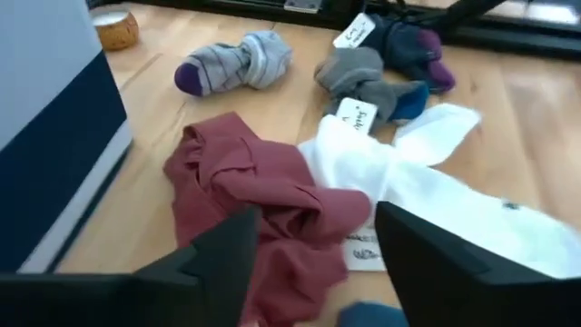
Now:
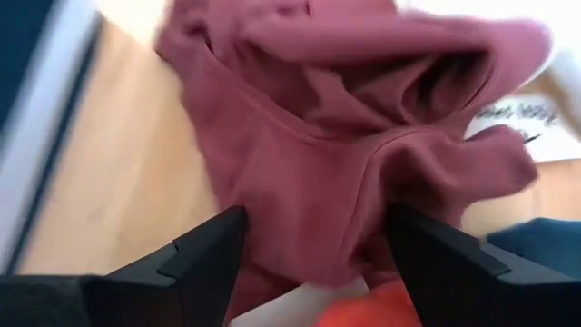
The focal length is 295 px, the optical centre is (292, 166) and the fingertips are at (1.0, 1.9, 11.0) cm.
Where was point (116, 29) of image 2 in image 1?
[141, 150]
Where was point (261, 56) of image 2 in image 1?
[226, 193]
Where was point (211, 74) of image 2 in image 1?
[196, 196]
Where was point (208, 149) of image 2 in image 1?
[184, 239]
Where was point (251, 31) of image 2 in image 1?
[222, 180]
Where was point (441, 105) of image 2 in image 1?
[305, 232]
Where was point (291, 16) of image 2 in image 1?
[244, 173]
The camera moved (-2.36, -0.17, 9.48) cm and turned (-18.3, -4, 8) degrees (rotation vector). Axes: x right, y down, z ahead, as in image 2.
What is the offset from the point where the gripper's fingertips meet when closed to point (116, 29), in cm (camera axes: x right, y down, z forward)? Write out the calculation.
Match in image 1: (141, 150)
Lens distortion: small
Corrected for the turn = (141, 150) rotated by (18.3, 4, -8) degrees = (151, 74)
Parallax in y = 74 - 29 = 45 px
Pixels from centre = 74 - 166 = -92 px
Depth = (focal length * move down - pixels from centre * move ahead) / parallax = (295 * (-0.17) - (-92) * 9.48) / 45 = (-50.15 - (-872.16)) / 45 = 822.01 / 45 = 18.3 cm
Right of the camera ~ -11.1 cm
Down from the camera ~ -8.6 cm
Offset = (right, down, depth) - fingertips = (-11.1, -8.6, 18.3) - (1.0, 1.9, 11.0) = (-12.1, -10.5, 7.3) cm
Between the fingers? no
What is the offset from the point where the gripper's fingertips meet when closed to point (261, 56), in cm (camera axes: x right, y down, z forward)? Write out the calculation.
Match in image 1: (226, 193)
Lens distortion: small
Corrected for the turn = (226, 193) rotated by (18.3, 4, -8) degrees = (244, 106)
Parallax in y = 106 - 56 = 50 px
Pixels from centre = 106 - 166 = -60 px
Depth = (focal length * move down - pixels from centre * move ahead) / parallax = (295 * (-0.17) - (-60) * 9.48) / 50 = (-50.15 - (-568.8)) / 50 = 518.65 / 50 = 10.4 cm
Right of the camera = (x - centre x) * depth / focal length = (261 - 292) * 10.4 / 295 = -1.1 cm
Down from the camera = (y - centre y) * depth / focal length = (56 - 166) * 10.4 / 295 = -3.9 cm
Offset = (right, down, depth) - fingertips = (-1.1, -3.9, 10.4) - (1.0, 1.9, 11.0) = (-2.1, -5.8, -0.6) cm
Between the fingers? no
